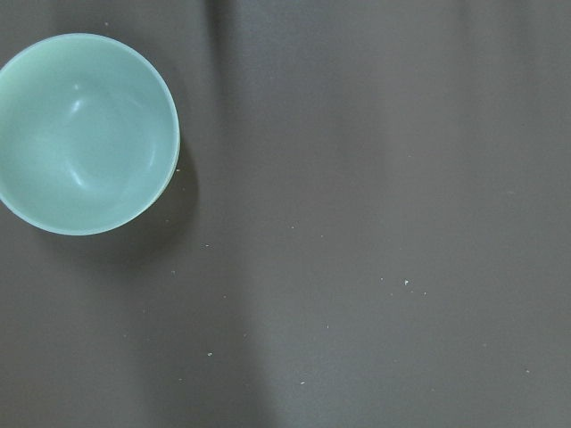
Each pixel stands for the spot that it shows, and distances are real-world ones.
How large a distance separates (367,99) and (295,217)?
11.1cm

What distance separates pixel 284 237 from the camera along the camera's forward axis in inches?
13.01

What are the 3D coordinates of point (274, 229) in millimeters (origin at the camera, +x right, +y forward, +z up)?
(-9, 330, -14)

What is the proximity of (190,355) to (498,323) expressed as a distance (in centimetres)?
24.9

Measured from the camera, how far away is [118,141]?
12.75 inches

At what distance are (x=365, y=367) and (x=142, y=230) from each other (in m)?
0.21

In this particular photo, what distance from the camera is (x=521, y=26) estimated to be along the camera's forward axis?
33.2 centimetres

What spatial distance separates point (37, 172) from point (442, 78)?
0.32 metres

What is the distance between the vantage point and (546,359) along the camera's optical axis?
1.091 ft

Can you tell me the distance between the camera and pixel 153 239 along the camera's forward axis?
0.33 meters

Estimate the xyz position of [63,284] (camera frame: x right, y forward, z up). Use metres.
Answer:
(-0.177, 0.329, -0.058)

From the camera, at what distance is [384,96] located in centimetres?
33.1

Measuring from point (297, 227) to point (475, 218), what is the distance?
143 millimetres

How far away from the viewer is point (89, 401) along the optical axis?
1.078ft

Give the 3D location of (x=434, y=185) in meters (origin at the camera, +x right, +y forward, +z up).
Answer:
(0.119, 0.331, 0.021)

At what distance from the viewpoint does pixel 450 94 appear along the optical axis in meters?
0.33

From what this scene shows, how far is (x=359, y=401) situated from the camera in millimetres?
331

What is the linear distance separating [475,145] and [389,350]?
0.18 metres
